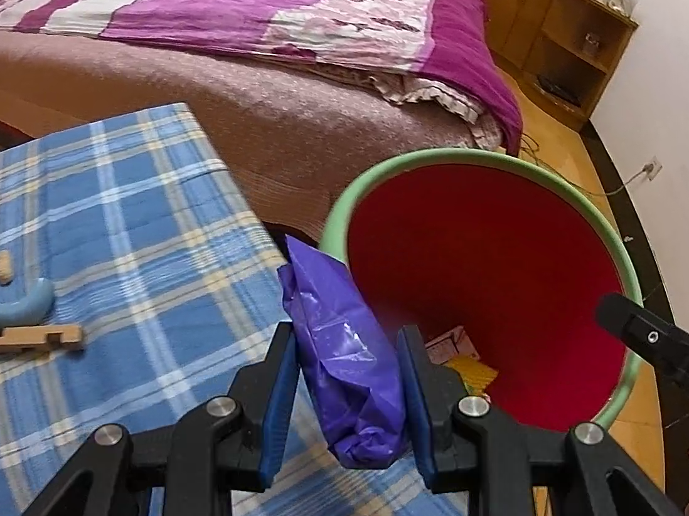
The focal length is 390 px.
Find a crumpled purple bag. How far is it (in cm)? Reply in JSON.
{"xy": [342, 354], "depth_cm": 10.3}
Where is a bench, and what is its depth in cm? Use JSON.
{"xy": [120, 221], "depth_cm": 22.7}
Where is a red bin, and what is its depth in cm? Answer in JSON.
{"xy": [490, 271], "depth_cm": 38.0}
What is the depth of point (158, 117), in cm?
32.0
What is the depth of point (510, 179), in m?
0.32
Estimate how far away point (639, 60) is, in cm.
144.6
